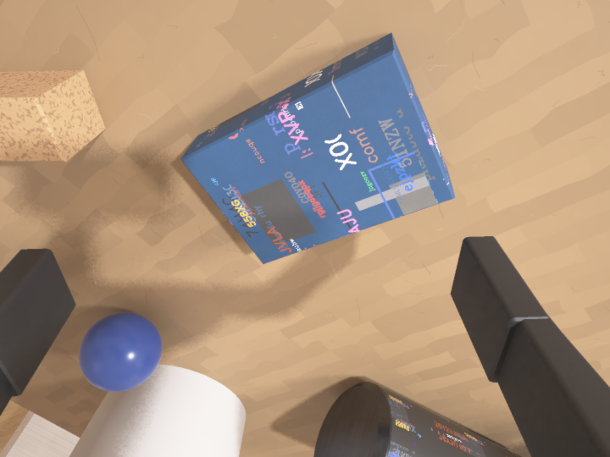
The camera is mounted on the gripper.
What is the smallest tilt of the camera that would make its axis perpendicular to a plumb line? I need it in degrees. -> Approximately 51°
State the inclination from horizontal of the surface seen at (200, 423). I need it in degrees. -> Approximately 87°
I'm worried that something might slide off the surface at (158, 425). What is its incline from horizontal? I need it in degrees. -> Approximately 88°
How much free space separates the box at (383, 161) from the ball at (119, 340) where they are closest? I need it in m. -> Approximately 0.086 meters
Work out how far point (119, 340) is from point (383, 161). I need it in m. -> Approximately 0.154 meters
